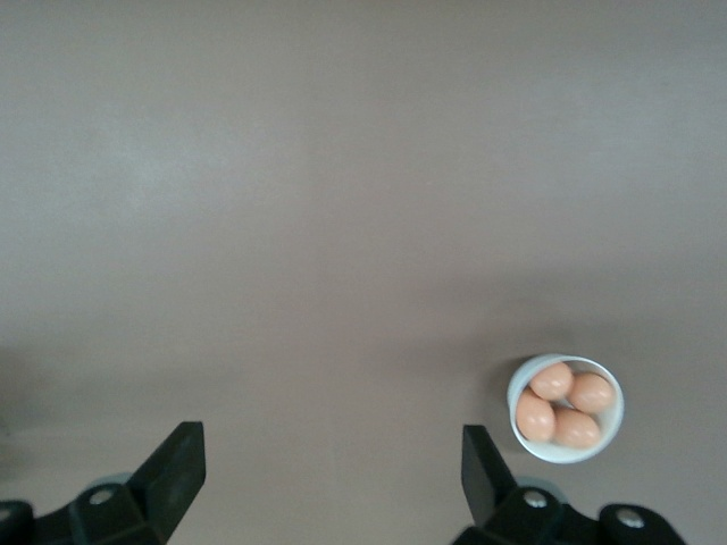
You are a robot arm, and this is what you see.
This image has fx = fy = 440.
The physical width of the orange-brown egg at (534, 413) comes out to 0.037 m.
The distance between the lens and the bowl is 0.468 m.
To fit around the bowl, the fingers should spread 0.122 m.
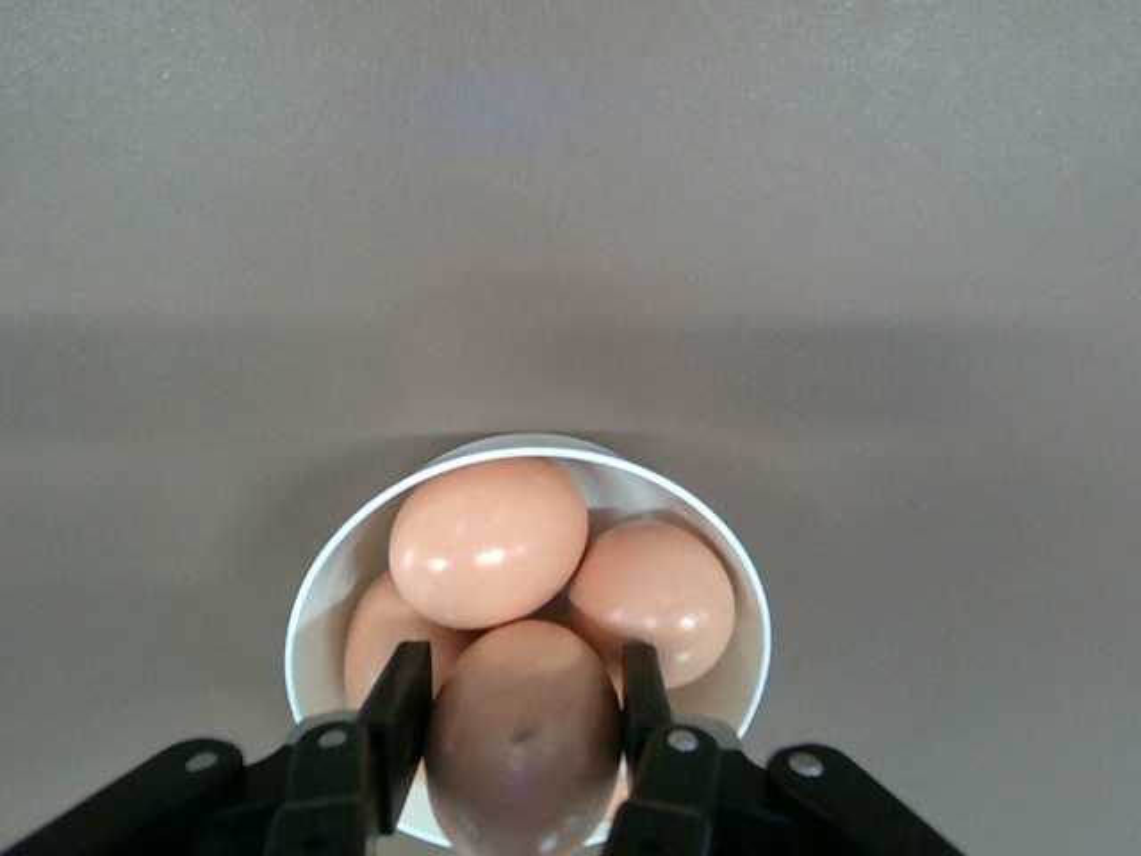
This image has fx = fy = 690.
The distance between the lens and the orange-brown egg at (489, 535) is 0.155 m.
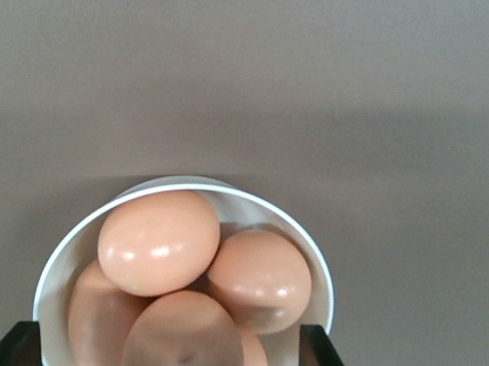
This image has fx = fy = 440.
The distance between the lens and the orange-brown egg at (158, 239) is 0.160 m.
